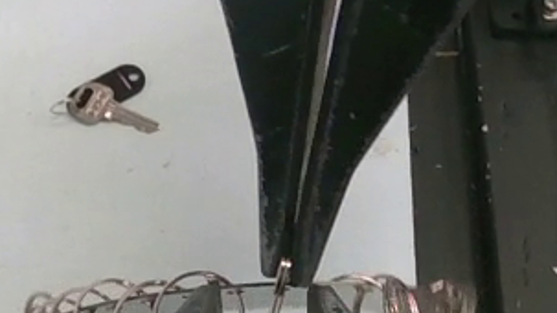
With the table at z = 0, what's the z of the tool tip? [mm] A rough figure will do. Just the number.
201
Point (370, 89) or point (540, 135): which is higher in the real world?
point (370, 89)
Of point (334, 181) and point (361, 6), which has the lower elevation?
point (334, 181)
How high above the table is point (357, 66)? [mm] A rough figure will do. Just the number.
245
